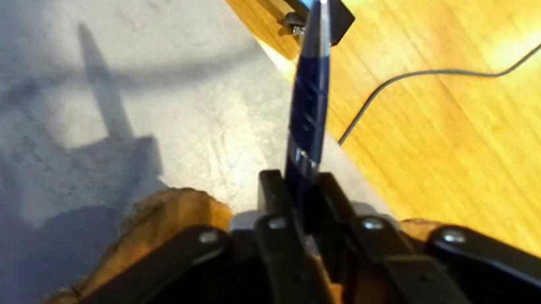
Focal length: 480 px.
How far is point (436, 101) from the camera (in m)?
1.27
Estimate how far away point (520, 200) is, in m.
1.38
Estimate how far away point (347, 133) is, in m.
1.21
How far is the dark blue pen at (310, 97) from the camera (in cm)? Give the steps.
Actual span: about 1.1 cm
Opposite edges: (292, 96), (328, 99)
Span in the image = sqrt((328 - 292)^2 + (99 - 96)^2) = 36 px
Depth = focal length * actual span / span in the image = 480 * 1.1 / 36 = 14.7 cm
